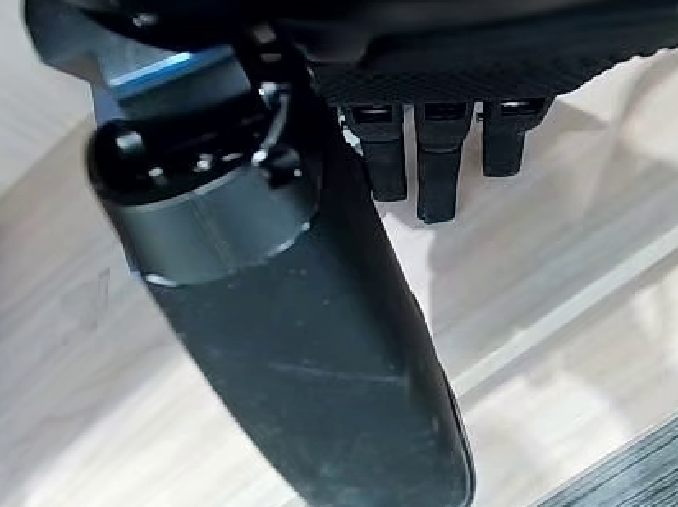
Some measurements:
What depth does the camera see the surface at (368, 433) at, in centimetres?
9.1 centimetres or so.
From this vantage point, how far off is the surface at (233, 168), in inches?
Estimated at 2.4 inches.
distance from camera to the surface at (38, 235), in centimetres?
The surface at (38, 235) sits about 34.4 centimetres away.
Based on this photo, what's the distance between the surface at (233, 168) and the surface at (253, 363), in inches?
Around 1.3 inches, point to point.
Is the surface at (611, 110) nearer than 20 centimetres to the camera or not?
yes
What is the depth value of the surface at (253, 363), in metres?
Around 0.080 metres.
